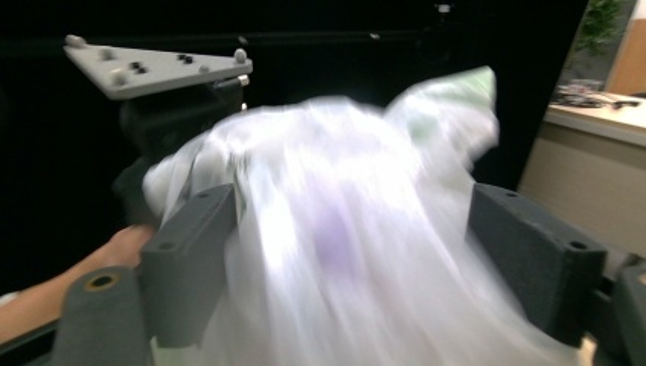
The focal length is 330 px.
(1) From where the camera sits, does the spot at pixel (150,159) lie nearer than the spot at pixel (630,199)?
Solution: yes
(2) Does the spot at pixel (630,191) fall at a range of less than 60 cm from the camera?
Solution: no
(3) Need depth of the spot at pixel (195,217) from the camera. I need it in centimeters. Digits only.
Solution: 8.2
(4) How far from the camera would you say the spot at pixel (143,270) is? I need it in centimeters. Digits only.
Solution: 6.6
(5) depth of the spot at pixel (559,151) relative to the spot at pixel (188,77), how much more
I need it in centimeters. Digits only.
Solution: 142.2
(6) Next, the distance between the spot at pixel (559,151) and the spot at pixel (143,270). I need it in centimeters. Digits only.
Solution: 192.1
